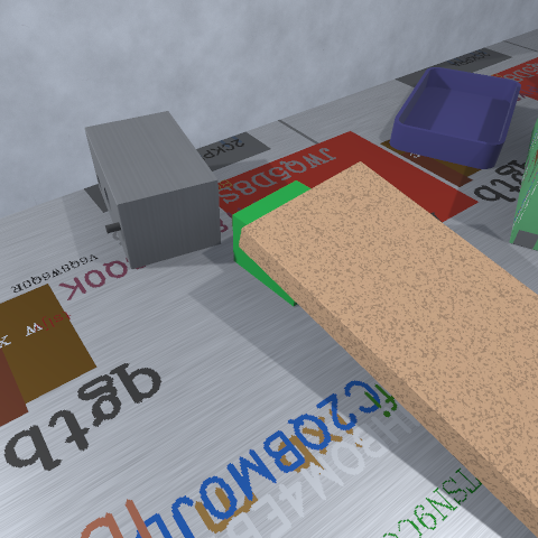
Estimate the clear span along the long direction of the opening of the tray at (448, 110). 5.8 in
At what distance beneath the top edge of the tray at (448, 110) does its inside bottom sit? 0.8 in
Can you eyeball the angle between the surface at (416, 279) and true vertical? 78 degrees
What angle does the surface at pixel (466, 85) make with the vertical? 1 degree
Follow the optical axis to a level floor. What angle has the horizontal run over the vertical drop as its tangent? 47 degrees
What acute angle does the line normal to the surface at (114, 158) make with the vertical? 0 degrees
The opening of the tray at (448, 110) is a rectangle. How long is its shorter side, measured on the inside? 3.5 in
